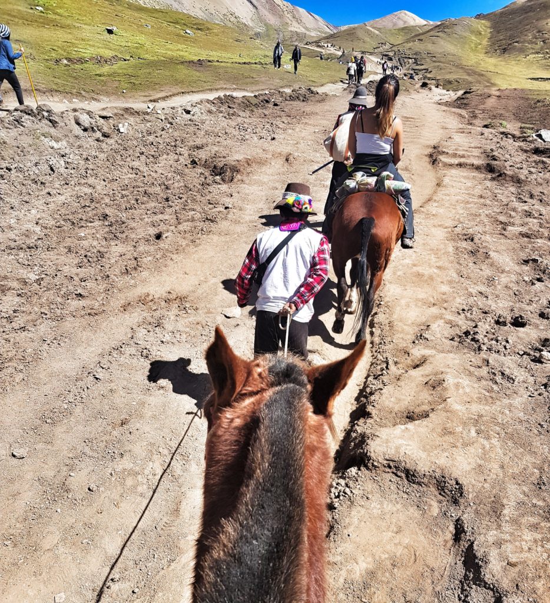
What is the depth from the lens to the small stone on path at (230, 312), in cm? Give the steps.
Edge pixels: (221, 314), (241, 309)
Real size parallel to the image plane ≈ 34.1 cm
Size in pixels = √((241 - 221)² + (314 - 309)²) = 21 px
Focal length ≈ 360 px
Distance = focal length × real size / size in pixels = 360 × 34.1 / 21 = 584.6 cm
